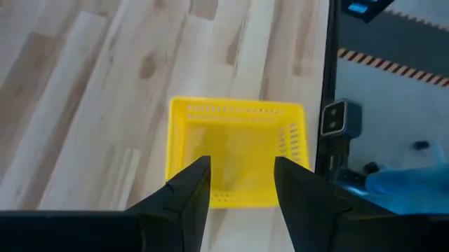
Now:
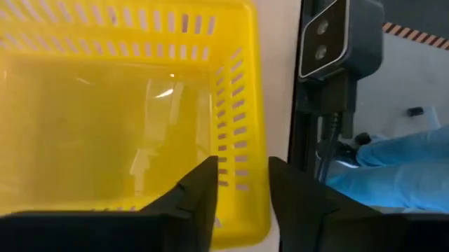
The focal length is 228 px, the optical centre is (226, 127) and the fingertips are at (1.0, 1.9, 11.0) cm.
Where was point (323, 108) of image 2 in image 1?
[334, 151]
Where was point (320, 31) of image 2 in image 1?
[332, 113]
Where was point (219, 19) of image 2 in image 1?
[282, 110]
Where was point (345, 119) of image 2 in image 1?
[344, 159]
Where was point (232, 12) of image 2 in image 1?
[290, 108]
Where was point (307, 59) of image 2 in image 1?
[325, 125]
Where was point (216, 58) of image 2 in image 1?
[279, 124]
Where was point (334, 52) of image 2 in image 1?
[339, 126]
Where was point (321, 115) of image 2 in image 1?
[332, 154]
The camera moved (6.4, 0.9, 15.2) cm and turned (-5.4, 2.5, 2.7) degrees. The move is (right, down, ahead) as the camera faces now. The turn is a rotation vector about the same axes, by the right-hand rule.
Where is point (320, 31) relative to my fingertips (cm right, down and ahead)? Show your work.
Same point in image 1: (332, 113)
Lens distortion: small
Without the rotation = (332, 113) rotated by (5.4, -2.5, -2.7) degrees = (320, 87)
Shift in y = 87 − 31 = 56 px
Pixels from centre = 87 − 127 = -40 px
Depth = (focal length × move down − pixels from centre × move ahead) / shift = (228 × 0.9 − (-40) × 15.2) / 56 = (205.2 − (-608)) / 56 = 813.2 / 56 = 14.5 cm
Right of the camera = (x − centre x) × depth / focal length = (320 − 226) × 14.5 / 228 = 6.0 cm
Down from the camera = (y − centre y) × depth / focal length = (31 − 127) × 14.5 / 228 = -6.1 cm
From the fingertips = (right, down, depth) − fingertips = (6.0, -6.1, 14.5) − (1.0, 1.9, 11.0) = (5.0, -8.0, 3.5) cm
Is that point where the fingertips would close? no
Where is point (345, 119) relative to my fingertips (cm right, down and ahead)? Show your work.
Same point in image 1: (344, 159)
Lens distortion: small, but the parallax is too slight for a reliable depth
Depth by eye ≈ 13.3 cm
Right of the camera = (x − centre x) × depth / focal length = (345 − 226) × 13.3 / 228 = 6.9 cm
Down from the camera = (y − centre y) × depth / focal length = (119 − 127) × 13.3 / 228 = -0.5 cm
From the fingertips = (right, down, depth) − fingertips = (6.9, -0.5, 13.3) − (1.0, 1.9, 11.0) = (5.9, -2.4, 2.3) cm
Is that point where the fingertips would close? no
